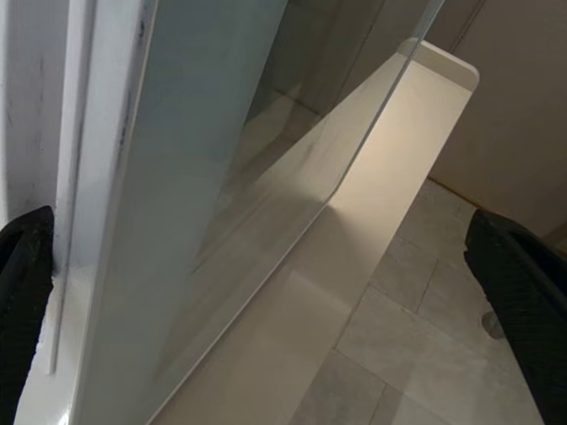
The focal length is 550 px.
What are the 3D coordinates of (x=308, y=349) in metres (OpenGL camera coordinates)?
(0.018, -0.106, -0.424)

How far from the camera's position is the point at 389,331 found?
1.76 meters

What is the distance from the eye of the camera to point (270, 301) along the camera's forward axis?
1.462 ft

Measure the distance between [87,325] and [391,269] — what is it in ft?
6.17

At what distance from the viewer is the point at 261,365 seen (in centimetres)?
39.7

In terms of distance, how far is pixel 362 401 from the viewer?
1530 mm

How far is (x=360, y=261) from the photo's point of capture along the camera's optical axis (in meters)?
0.53

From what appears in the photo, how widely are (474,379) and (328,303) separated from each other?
1461mm

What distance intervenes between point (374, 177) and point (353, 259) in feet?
0.49

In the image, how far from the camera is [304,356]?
418mm

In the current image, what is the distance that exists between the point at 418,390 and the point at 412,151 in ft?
3.69

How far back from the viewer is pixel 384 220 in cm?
58.7

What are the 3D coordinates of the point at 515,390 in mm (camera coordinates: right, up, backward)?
(720, -559, -1784)

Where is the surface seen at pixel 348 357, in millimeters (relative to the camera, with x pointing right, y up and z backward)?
(184, -423, -1615)

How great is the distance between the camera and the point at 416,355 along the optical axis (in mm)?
1733

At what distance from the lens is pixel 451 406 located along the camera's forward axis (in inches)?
64.58
